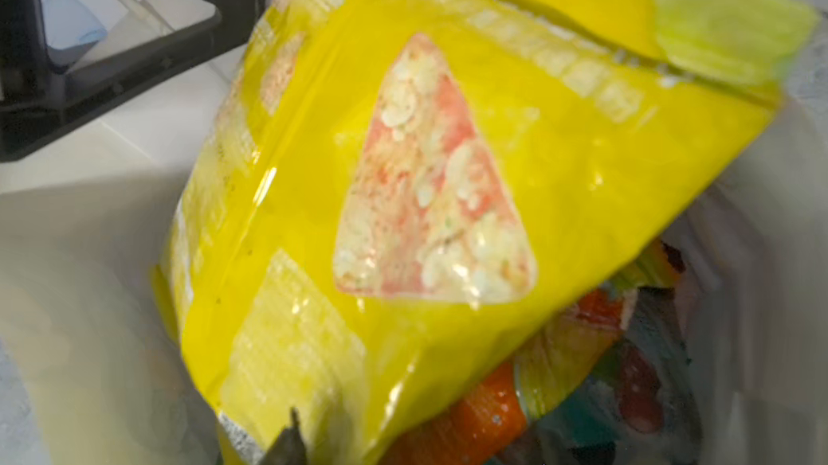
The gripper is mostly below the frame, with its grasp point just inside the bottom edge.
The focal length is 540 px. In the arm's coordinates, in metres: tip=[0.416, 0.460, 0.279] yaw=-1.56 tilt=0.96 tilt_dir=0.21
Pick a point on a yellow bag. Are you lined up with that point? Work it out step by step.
Yellow bag: at (492, 97)
Going straight down, the gripper lands at: (410, 459)
Gap right in the picture ≈ 0.023 m
Gap up in the picture ≈ 0.047 m
Picture right, in the arm's axes = (cos(yaw), sin(yaw)) = (cos(-1.56), sin(-1.56)) = (0.011, -1.000)
Picture up, in the arm's axes = (-sin(yaw), cos(yaw)) = (1.000, 0.011)
Move = gap right × picture right + gap up × picture up = 0.023 × (0.011, -1.000) + 0.047 × (1.000, 0.011) = (0.047, -0.022) m
New position = tip + move = (0.416, 0.460) + (0.047, -0.022) = (0.463, 0.438) m
Distance to move = √(0.047² + (-0.022)²) = 0.052 m
Lined up (within 0.02 m)? 0.052 ≥ 0.02, so no
